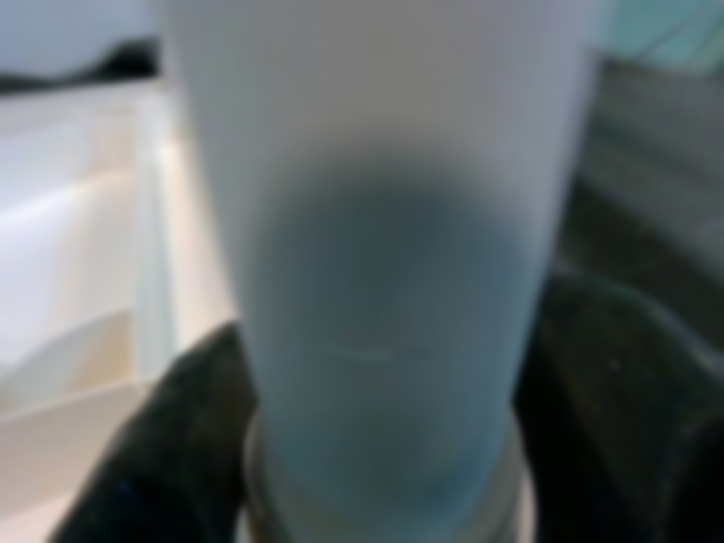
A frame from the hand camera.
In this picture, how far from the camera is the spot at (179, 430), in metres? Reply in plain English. In camera coordinates, the spot at (179, 430) has a depth of 0.061 meters.
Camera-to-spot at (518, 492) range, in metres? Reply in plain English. Relative to the camera, the spot at (518, 492) sits at a depth of 0.060 meters.
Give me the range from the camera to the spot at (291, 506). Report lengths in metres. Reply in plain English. Seen from the camera, the spot at (291, 506) lies at a depth of 0.064 meters.
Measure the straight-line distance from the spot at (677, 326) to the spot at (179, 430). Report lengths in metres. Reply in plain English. The distance from the spot at (677, 326) to the spot at (179, 430) is 0.070 meters.
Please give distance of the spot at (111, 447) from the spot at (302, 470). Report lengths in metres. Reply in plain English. A straight line from the spot at (111, 447) to the spot at (302, 470) would be 0.027 meters long.
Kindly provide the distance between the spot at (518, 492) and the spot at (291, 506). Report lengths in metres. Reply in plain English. A straight line from the spot at (518, 492) to the spot at (291, 506) would be 0.031 meters long.
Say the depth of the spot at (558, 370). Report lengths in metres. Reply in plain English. The spot at (558, 370) has a depth from the camera of 0.063 meters.
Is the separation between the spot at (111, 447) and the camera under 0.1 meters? yes
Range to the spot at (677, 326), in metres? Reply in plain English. In this image, the depth of the spot at (677, 326) is roughly 0.065 meters.
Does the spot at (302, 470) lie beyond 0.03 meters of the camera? yes
